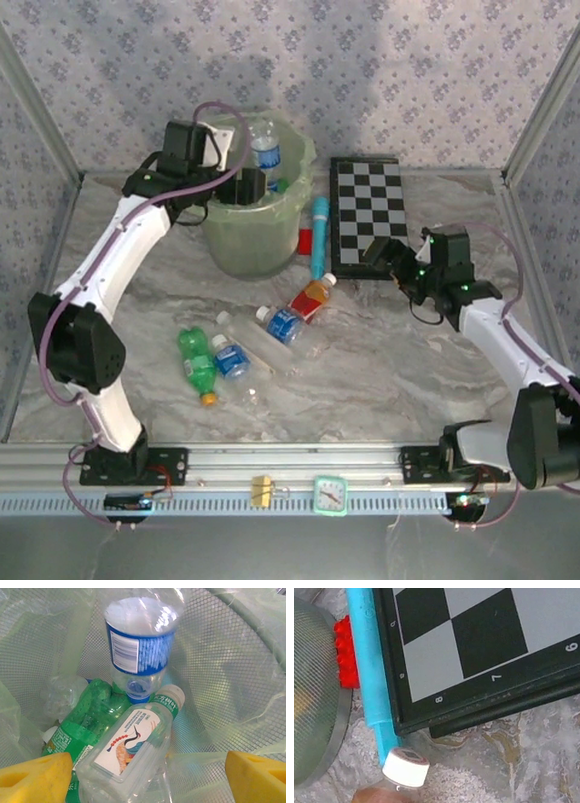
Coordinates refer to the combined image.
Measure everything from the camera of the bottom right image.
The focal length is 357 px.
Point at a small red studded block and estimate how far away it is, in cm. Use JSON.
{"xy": [344, 653], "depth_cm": 32.5}
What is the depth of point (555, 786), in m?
0.206
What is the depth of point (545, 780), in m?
0.210
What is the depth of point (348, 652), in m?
0.321
